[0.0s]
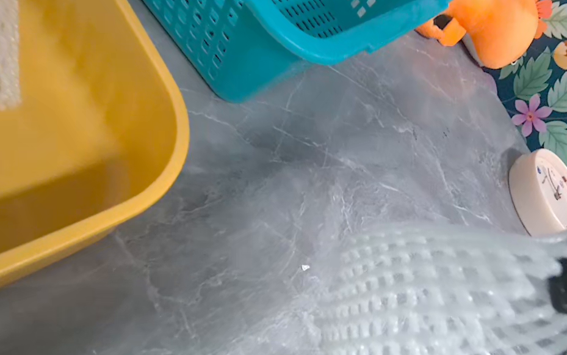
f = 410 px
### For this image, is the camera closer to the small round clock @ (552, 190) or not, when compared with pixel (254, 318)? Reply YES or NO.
NO

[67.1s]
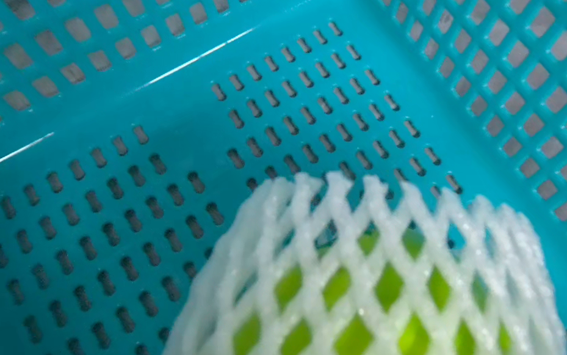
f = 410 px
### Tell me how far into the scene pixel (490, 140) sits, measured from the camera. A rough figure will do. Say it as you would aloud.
sixteen centimetres

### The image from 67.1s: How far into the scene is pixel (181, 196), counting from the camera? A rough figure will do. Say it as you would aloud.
eighteen centimetres

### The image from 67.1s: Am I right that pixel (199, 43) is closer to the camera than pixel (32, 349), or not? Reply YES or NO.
NO

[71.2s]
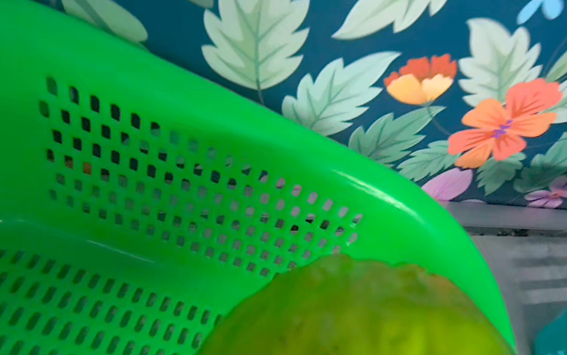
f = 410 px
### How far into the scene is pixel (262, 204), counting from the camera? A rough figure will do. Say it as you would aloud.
nineteen centimetres

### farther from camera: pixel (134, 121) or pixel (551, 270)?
pixel (551, 270)

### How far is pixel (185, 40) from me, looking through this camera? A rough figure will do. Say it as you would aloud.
nineteen centimetres

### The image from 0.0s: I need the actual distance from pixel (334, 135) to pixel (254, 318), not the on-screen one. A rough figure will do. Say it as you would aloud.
sixteen centimetres

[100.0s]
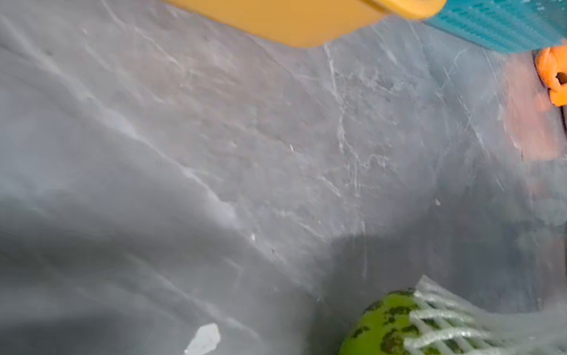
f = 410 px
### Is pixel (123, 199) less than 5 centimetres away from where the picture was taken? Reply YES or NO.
NO

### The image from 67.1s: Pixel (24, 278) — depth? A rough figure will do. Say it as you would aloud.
seventeen centimetres

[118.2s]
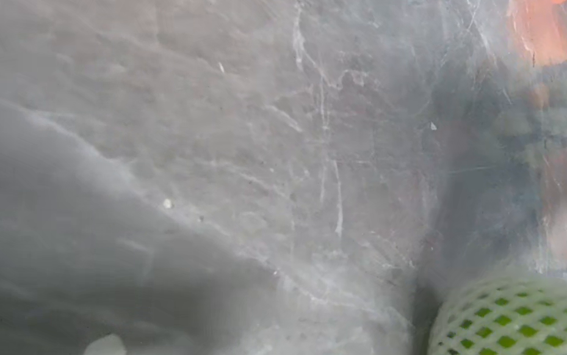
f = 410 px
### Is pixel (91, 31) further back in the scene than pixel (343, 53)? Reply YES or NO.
NO

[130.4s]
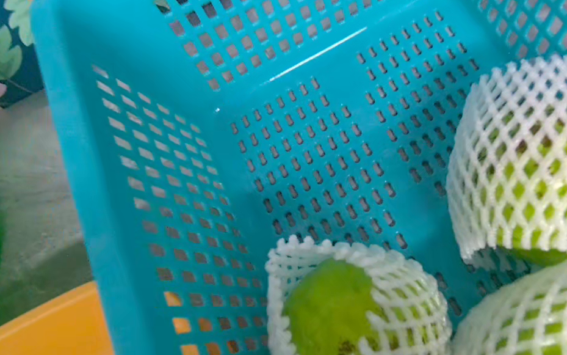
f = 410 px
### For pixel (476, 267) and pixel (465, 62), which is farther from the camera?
pixel (465, 62)

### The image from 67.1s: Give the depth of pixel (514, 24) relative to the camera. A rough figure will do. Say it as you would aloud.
thirteen centimetres

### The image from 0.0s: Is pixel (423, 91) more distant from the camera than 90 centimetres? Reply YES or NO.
NO

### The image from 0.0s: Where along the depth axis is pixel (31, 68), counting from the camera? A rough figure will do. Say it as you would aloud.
twenty-five centimetres

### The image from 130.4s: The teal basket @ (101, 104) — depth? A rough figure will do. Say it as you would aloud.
twenty-one centimetres

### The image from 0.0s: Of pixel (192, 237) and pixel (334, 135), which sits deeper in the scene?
pixel (334, 135)

